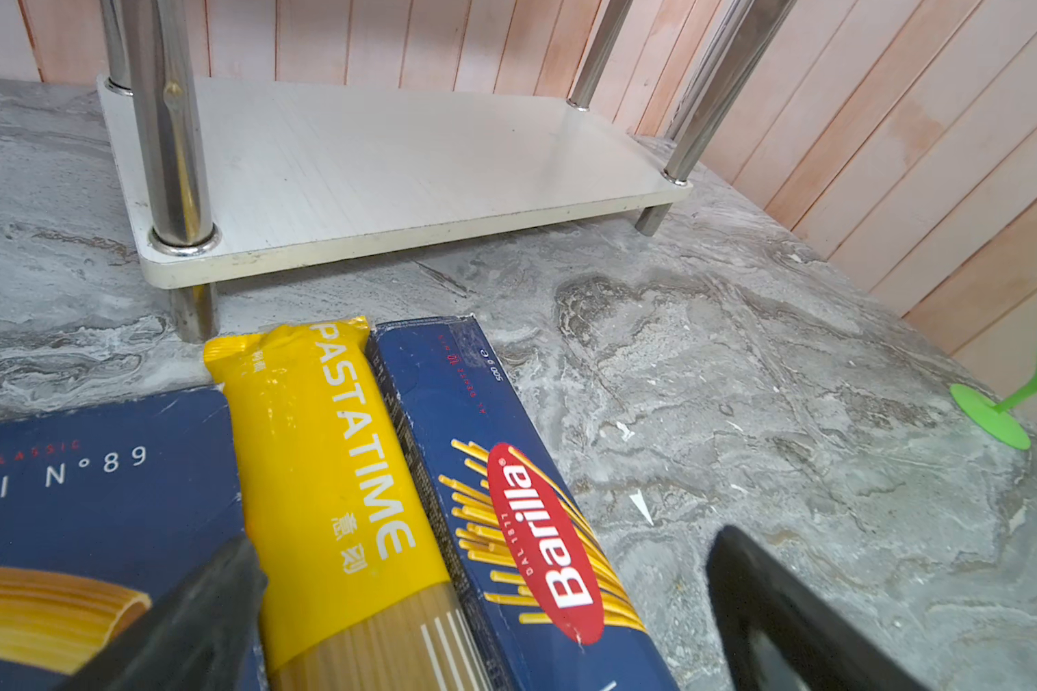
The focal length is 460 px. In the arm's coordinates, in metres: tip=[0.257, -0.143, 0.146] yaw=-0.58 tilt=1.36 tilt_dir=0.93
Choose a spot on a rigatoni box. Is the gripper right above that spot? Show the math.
Rigatoni box: at (15, 510)
Spot straight below the gripper: below the picture
Error right in the picture ≈ -0.123 m
Error up in the picture ≈ 0.029 m
Picture right, in the arm's axes = (cos(yaw), sin(yaw)) = (cos(-0.58), sin(-0.58)) = (0.836, -0.548)
Picture up, in the arm's axes = (-sin(yaw), cos(yaw)) = (0.548, 0.836)
Move = error right × picture right + error up × picture up = -0.123 × (0.836, -0.548) + 0.029 × (0.548, 0.836) = (-0.087, 0.092) m
Target = tip + move = (0.257, -0.143) + (-0.087, 0.092) = (0.170, -0.051) m
Length of the move = √((-0.087)² + 0.092²) = 0.127 m
Lined up (within 0.02 m)? 0.127 ≥ 0.02, so no
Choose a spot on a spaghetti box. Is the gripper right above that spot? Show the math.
Spaghetti box: at (522, 510)
Spot straight below the gripper: below the picture
Error right in the picture ≈ 0.047 m
Error up in the picture ≈ 0.063 m
Picture right, in the arm's axes = (cos(yaw), sin(yaw)) = (cos(-0.58), sin(-0.58)) = (0.836, -0.548)
Picture up, in the arm's axes = (-sin(yaw), cos(yaw)) = (0.548, 0.836)
Move = error right × picture right + error up × picture up = 0.047 × (0.836, -0.548) + 0.063 × (0.548, 0.836) = (0.074, 0.027) m
Target = tip + move = (0.257, -0.143) + (0.074, 0.027) = (0.331, -0.116) m
Length of the move = √(0.074² + 0.027²) = 0.079 m
Lined up (within 0.02 m)? 0.079 ≥ 0.02, so no
